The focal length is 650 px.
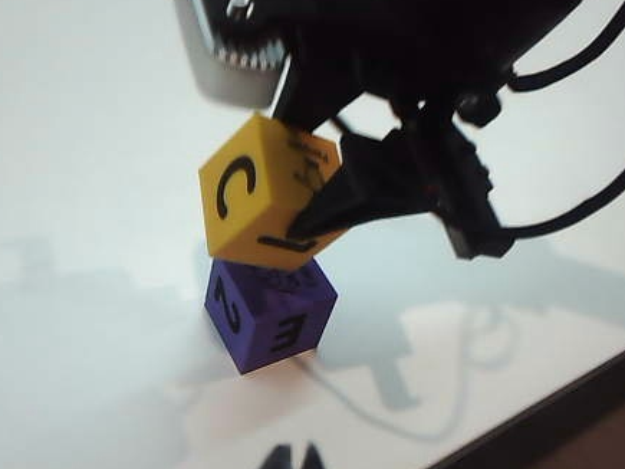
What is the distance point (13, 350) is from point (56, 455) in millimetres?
63

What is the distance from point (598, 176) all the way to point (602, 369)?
0.218m

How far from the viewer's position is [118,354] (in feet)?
1.180

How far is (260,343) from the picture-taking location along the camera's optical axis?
352 mm

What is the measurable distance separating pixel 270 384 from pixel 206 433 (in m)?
0.044

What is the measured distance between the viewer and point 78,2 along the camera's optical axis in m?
0.567

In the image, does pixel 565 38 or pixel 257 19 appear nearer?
pixel 257 19

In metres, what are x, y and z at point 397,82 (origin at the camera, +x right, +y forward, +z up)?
(0.033, 0.247, 0.058)

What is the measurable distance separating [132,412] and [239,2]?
0.739 ft

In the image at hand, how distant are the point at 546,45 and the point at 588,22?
0.413ft

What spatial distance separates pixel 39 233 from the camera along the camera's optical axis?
400 mm

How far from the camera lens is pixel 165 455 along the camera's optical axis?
1.081ft

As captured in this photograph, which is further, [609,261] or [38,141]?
[609,261]

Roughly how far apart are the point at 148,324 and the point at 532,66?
20.30 inches

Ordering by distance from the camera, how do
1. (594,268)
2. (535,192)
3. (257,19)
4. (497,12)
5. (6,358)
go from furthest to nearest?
(535,192) > (594,268) > (6,358) > (497,12) > (257,19)

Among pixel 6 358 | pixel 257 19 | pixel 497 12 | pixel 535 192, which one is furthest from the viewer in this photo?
pixel 535 192

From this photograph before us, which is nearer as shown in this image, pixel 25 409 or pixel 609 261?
pixel 25 409

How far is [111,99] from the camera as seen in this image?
49.4cm

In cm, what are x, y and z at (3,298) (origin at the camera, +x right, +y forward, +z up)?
(-16.5, 36.6, -3.4)

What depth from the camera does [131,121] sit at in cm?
48.3

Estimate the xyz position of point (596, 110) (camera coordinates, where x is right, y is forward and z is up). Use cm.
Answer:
(30.0, 66.7, 13.1)

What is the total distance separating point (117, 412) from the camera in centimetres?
33.9

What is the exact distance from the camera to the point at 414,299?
0.432 metres
